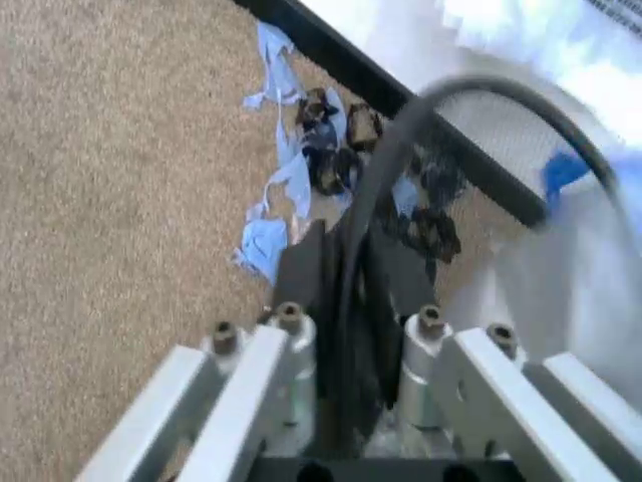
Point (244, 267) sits 14.3 inches from the camera.
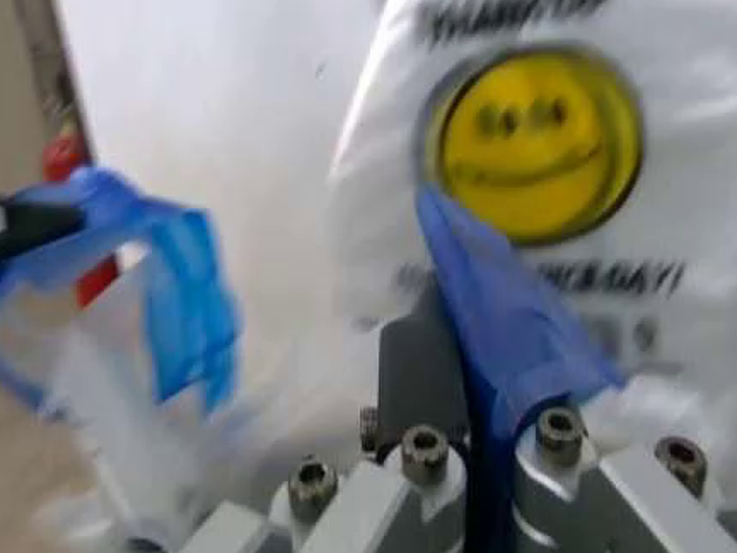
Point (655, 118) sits 14.5 inches from the camera.
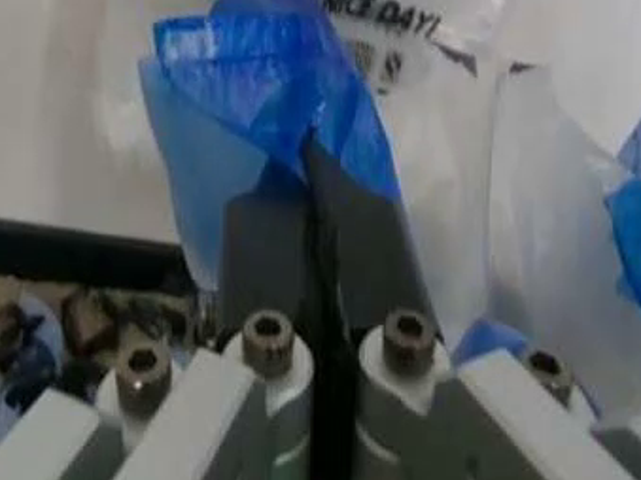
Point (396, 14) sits 19.9 inches from the camera.
